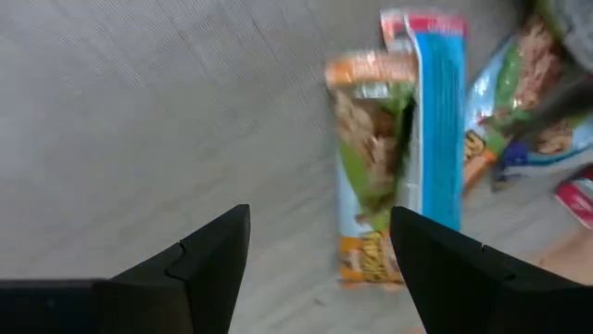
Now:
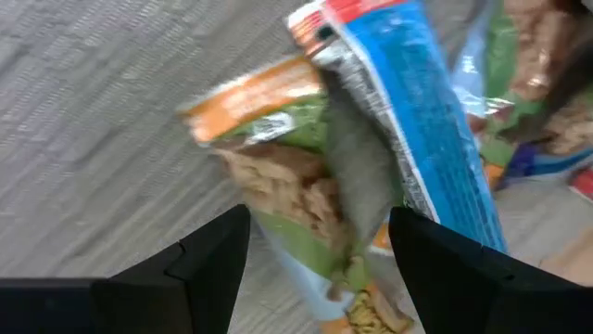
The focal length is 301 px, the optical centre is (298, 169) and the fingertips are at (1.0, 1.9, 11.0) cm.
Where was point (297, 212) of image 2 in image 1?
[364, 150]
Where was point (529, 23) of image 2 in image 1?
[533, 60]
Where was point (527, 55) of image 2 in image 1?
[527, 80]
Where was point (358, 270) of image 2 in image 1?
[381, 217]
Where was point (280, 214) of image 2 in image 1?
[352, 146]
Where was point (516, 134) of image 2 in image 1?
[509, 131]
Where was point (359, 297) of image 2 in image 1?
[375, 234]
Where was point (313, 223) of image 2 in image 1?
[369, 162]
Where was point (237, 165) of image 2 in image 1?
[342, 104]
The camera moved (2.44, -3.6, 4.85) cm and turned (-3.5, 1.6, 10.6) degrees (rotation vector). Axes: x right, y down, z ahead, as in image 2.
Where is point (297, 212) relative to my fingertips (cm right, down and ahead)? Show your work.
Match in image 1: (364, 150)
Lens distortion: small
With the camera's turn undone = (364, 150) rotated by (3.5, -1.6, -10.6) degrees = (349, 121)
Parallax in y = 121 - 212 = -91 px
Pixels from centre = 121 - 169 = -48 px
Depth = (focal length * move down - pixels from centre * move ahead) / parallax = (301 * (-3.6) - (-48) * 4.85) / (-91) = (-1083.6 - (-232.8)) / (-91) = -850.8 / (-91) = 9.3 cm
Right of the camera = (x - centre x) * depth / focal length = (297 - 298) * 9.3 / 301 = 0.0 cm
Down from the camera = (y - centre y) * depth / focal length = (212 - 169) * 9.3 / 301 = 1.3 cm
Offset = (right, down, depth) - fingertips = (0.0, 1.3, 9.3) - (1.0, 1.9, 11.0) = (-1.0, -0.6, -1.7) cm
If I closed now, would that point be between the fingertips? maybe
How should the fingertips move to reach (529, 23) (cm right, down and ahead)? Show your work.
Match in image 1: (533, 60)
Lens distortion: small
With the camera's turn undone = (533, 60) rotated by (3.5, -1.6, -10.6) degrees = (501, 0)
Parallax in x = 501 - 529 = -28 px
Pixels from centre = 501 - 298 = 203 px
Depth = (focal length * move right - pixels from centre * move ahead) / parallax = (301 * 2.44 - 203 * 4.85) / (-28) = (734.44 - 984.55) / (-28) = -250.11 / (-28) = 8.9 cm
Right of the camera = (x - centre x) * depth / focal length = (529 - 298) * 8.9 / 301 = 6.8 cm
Down from the camera = (y - centre y) * depth / focal length = (23 - 169) * 8.9 / 301 = -4.3 cm
Offset = (right, down, depth) - fingertips = (6.8, -4.3, 8.9) - (1.0, 1.9, 11.0) = (5.8, -6.2, -2.1) cm
If I closed now, would that point be between the fingertips? no
